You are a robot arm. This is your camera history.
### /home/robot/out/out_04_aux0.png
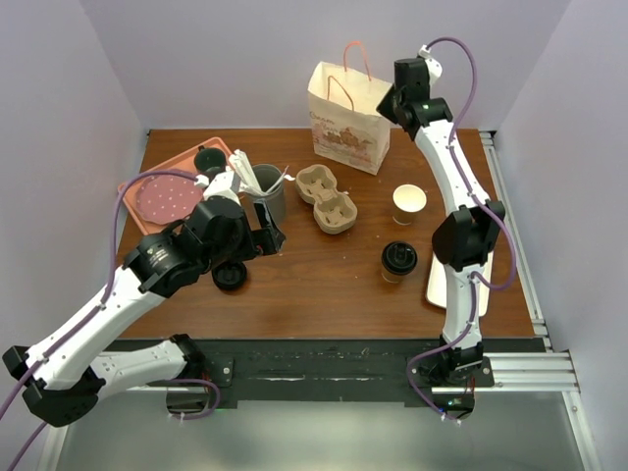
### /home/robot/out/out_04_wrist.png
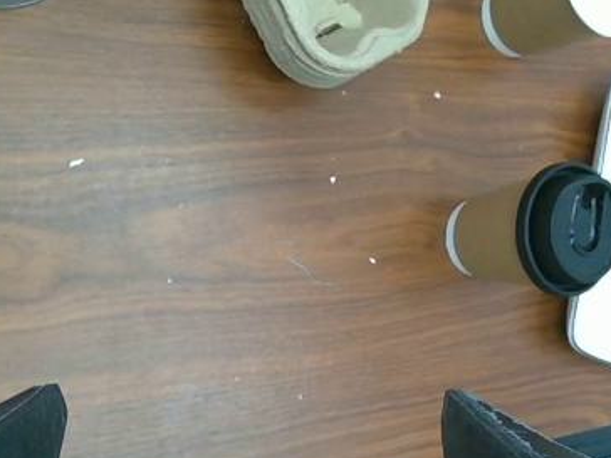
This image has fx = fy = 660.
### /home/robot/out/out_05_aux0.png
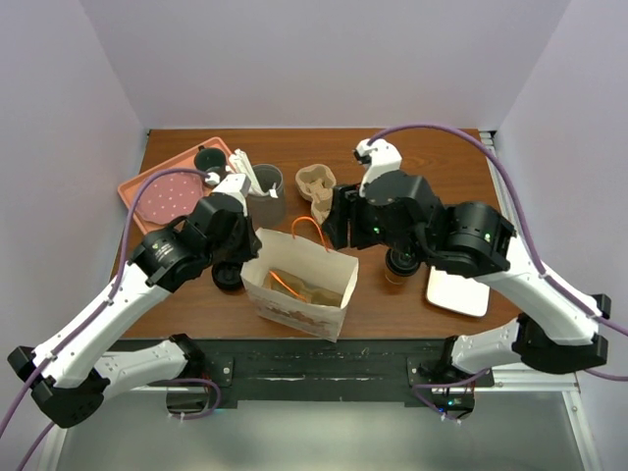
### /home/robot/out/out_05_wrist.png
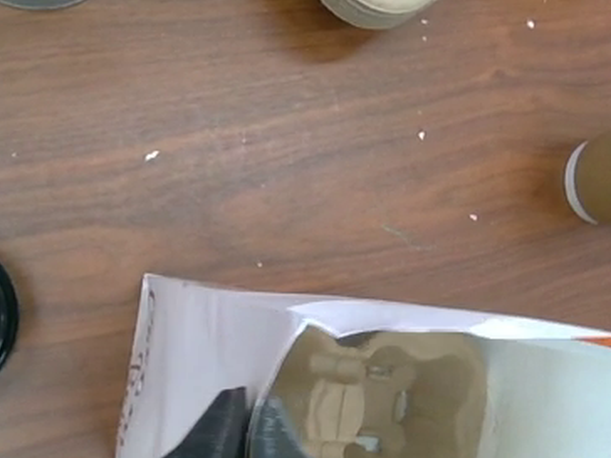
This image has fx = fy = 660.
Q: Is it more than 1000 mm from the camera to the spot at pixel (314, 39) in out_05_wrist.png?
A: No.
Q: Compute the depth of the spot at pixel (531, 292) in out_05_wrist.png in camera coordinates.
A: 457 mm.
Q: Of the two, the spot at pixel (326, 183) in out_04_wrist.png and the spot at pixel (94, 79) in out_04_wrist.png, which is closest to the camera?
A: The spot at pixel (94, 79) in out_04_wrist.png.
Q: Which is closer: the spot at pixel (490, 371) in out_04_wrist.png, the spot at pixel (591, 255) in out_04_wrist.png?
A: The spot at pixel (591, 255) in out_04_wrist.png.
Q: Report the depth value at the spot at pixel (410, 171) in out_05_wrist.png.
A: 431 mm.
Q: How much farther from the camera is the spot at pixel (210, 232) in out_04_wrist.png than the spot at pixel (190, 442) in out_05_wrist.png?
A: 314 mm.
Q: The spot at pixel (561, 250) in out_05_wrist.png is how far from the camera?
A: 467 mm.
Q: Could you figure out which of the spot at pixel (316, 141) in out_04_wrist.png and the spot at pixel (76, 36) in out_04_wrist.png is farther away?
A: The spot at pixel (316, 141) in out_04_wrist.png.
